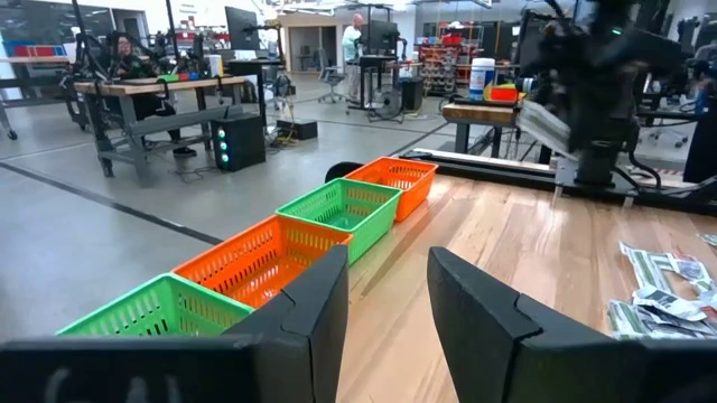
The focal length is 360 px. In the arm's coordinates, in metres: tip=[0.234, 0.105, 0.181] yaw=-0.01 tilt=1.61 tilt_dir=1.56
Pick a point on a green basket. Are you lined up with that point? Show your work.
Green basket: pixel (170, 307)
Spot straight below the gripper: below the image
Offset right in the image: about -0.180 m
Offset up in the image: about 0.180 m
Image right, in the arm's axes = (cos(yaw), sin(yaw)) = (cos(-0.01), sin(-0.01)) = (1.000, -0.010)
Image up, in the arm's axes = (-sin(yaw), cos(yaw)) = (0.010, 1.000)
Move = offset right * image right + offset up * image up = -0.180 * (1.000, -0.010) + 0.180 * (0.010, 1.000) = (-0.178, 0.182) m
Target = tip + move = (0.234, 0.105) + (-0.178, 0.182) = (0.056, 0.287) m
Length of the move = sqrt((-0.178)^2 + 0.182^2) = 0.255 m
Lined up (within 0.02 m)? 0.255 >= 0.02, so no
